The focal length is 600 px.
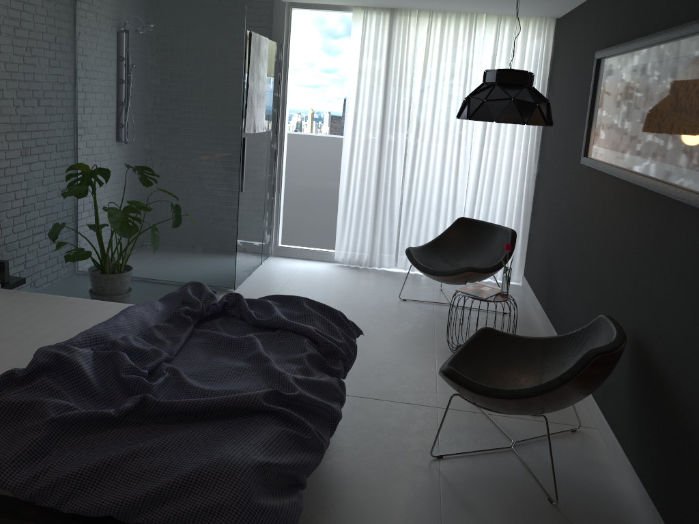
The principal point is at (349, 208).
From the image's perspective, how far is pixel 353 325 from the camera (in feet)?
10.4

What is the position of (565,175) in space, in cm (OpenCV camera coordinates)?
(162, -25, 453)

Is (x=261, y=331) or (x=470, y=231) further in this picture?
(x=470, y=231)

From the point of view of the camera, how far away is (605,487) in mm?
2732

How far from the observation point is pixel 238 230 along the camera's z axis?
4941 mm

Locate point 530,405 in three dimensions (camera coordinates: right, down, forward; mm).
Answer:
(776, 845, 2580)

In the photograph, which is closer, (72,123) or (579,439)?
(579,439)

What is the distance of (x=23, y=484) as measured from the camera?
1.81m

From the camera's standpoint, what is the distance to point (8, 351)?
265 centimetres

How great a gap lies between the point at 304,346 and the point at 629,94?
86.2 inches

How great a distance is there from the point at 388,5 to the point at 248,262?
8.51ft

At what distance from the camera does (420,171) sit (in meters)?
5.80

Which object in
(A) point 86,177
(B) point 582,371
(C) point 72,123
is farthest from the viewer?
(C) point 72,123

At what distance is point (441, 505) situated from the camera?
2522 millimetres

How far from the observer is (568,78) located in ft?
15.5

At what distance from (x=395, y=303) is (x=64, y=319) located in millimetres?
2682

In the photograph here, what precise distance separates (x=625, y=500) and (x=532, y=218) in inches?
129

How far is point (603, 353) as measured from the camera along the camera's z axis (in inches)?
99.0

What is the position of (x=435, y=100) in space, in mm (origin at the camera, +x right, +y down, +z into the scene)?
(796, -1001, 5606)

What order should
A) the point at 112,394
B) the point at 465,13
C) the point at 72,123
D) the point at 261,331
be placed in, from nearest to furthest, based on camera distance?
the point at 112,394, the point at 261,331, the point at 72,123, the point at 465,13

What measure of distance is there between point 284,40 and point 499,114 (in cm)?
289

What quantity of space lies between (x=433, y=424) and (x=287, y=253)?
3.25 meters

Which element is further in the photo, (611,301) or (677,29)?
(611,301)
